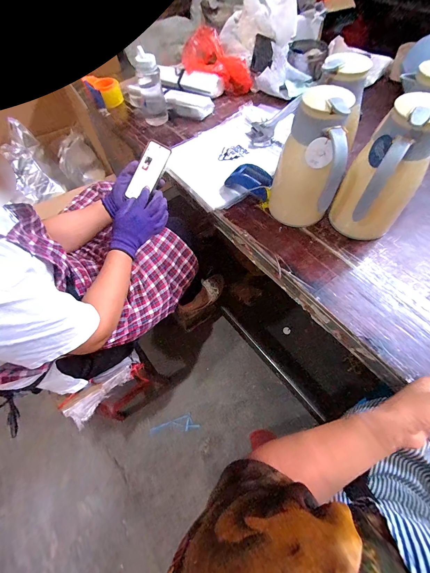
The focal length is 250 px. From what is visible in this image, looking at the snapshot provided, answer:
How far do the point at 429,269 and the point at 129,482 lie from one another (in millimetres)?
1217

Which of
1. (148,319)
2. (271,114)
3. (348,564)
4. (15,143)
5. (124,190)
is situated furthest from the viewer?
(15,143)

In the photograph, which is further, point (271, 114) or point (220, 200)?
point (271, 114)

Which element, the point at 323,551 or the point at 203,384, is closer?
the point at 323,551

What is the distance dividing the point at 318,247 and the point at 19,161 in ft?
3.98

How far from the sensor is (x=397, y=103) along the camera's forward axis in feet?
1.37

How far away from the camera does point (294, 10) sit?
86.1 centimetres

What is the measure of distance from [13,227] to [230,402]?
0.97 metres

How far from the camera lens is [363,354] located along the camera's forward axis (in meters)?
0.49

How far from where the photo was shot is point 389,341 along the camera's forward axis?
47.0 cm

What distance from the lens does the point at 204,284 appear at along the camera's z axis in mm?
1084

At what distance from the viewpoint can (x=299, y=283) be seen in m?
0.54

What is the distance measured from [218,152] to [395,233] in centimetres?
53.9

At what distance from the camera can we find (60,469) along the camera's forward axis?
1.04 meters

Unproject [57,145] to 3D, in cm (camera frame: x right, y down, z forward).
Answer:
(-71.3, -63.7, 114.9)

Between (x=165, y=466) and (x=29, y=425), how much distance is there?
62.5 centimetres

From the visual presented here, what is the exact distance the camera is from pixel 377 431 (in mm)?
324

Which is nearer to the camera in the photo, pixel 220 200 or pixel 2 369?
pixel 2 369

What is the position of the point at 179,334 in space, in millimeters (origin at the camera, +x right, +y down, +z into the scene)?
(-172, 232, 1223)

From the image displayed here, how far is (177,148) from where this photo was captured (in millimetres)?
790

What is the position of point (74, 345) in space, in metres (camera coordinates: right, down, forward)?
(-0.253, 0.107, 0.457)

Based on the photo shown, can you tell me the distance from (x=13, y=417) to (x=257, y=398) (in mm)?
843

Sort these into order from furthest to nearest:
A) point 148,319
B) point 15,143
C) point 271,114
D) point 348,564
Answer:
point 15,143
point 271,114
point 148,319
point 348,564
